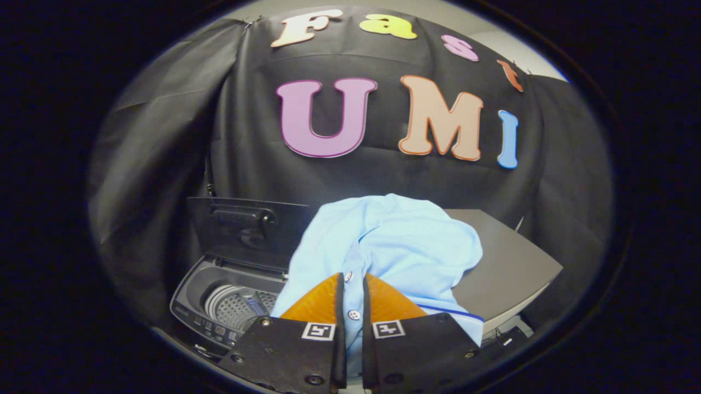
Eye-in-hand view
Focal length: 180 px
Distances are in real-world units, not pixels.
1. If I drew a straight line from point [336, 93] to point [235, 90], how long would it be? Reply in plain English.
Approximately 377 millimetres.
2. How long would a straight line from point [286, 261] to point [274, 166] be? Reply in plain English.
Looks like 360 millimetres.
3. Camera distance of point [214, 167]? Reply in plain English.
It's about 477 millimetres away.
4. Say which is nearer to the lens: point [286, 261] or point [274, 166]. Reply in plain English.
Point [286, 261] sits closer.
